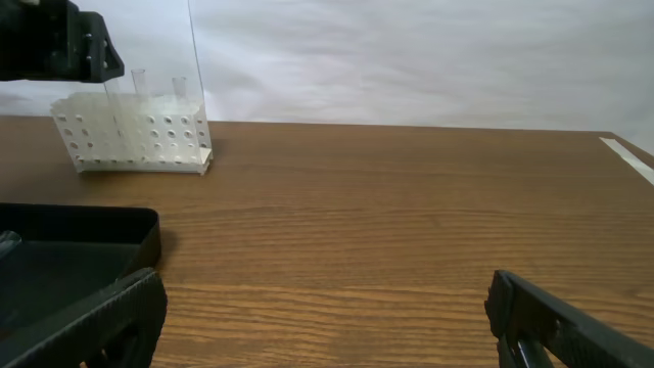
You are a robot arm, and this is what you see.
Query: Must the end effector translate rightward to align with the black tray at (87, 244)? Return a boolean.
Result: False
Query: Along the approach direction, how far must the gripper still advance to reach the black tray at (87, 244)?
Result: About 6.5 in along the axis.
